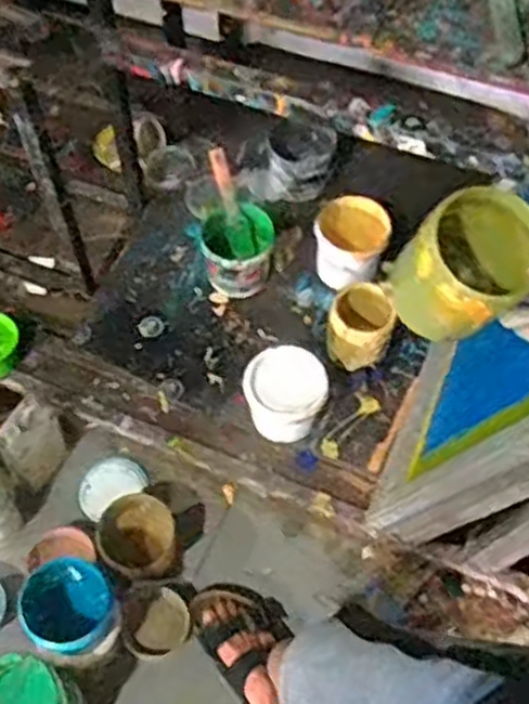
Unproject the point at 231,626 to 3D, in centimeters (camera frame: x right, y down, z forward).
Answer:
(-5.3, 43.8, 131.1)

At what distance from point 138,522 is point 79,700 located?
28.6cm

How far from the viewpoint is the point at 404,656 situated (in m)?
0.609

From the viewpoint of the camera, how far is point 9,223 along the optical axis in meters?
1.673

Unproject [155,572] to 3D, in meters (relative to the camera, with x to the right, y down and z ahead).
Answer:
(-0.179, 0.362, 1.344)

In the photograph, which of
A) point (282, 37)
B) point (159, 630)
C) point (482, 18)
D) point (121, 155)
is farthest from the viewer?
point (121, 155)

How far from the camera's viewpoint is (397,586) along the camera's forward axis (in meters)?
1.395

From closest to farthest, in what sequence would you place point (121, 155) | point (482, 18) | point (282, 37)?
point (482, 18)
point (282, 37)
point (121, 155)

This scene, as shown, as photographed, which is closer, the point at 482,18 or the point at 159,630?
the point at 482,18

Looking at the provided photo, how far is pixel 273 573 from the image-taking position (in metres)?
1.441

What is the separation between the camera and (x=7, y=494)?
139.9 centimetres

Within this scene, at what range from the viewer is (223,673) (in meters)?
1.294

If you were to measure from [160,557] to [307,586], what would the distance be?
268 millimetres

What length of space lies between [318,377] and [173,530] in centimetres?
34.9

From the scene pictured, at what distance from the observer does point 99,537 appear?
133.7cm

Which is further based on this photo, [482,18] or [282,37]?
[282,37]

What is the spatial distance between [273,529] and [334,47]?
827 mm

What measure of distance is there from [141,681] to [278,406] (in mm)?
494

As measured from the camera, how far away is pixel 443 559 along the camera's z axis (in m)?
1.324

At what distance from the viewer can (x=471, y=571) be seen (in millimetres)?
1308

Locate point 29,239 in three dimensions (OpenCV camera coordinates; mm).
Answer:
(-484, -230, 1689)

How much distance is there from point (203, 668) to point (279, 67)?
89.9 centimetres

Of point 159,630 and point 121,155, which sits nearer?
point 159,630
